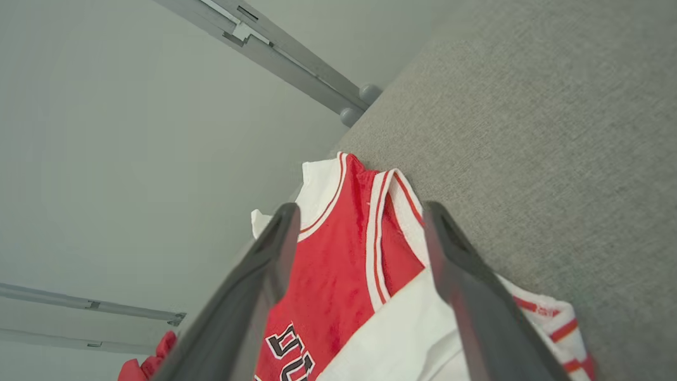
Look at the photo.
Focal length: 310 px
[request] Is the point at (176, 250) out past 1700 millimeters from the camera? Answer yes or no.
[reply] no
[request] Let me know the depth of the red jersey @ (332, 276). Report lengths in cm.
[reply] It's 25.4 centimeters away.
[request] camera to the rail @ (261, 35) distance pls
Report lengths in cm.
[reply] Approximately 52.4 centimeters.
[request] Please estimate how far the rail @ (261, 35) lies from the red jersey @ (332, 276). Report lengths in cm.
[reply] Best guess: 44.6 centimeters.
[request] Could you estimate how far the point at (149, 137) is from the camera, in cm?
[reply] The camera is 62.3 centimeters from the point at (149, 137).
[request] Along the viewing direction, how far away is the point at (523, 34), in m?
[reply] 0.203 meters from the camera.
